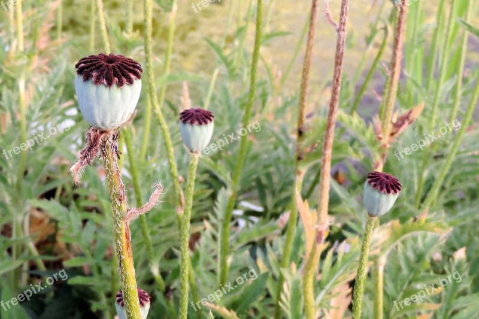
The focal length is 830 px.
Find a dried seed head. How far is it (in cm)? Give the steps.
Pixel: (109, 69)
Edge pixels: (75, 66), (142, 71)
Span in the image = sqrt((142 - 75)**2 + (71 - 66)**2) = 67 px
Actual span ~ 2.6 cm
Distance from the camera = focal length * actual span / span in the image = 830 * 2.6 / 67 = 32.2 cm
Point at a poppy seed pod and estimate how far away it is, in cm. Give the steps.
Pixel: (108, 89)
Edge pixels: (105, 130), (110, 53)
Span in the image = sqrt((110 - 105)**2 + (130 - 53)**2) = 77 px
Actual span ~ 2.9 cm
Distance from the camera = focal length * actual span / span in the image = 830 * 2.9 / 77 = 31.3 cm
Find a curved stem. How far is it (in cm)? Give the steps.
Pixel: (121, 230)
Edge pixels: (110, 134), (133, 318)
Span in the image = sqrt((133 - 110)**2 + (318 - 134)**2) = 185 px
Actual span ~ 7.5 cm
Distance from the camera = focal length * actual span / span in the image = 830 * 7.5 / 185 = 33.6 cm
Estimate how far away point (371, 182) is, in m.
0.416
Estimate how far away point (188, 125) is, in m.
0.436
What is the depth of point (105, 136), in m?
0.319
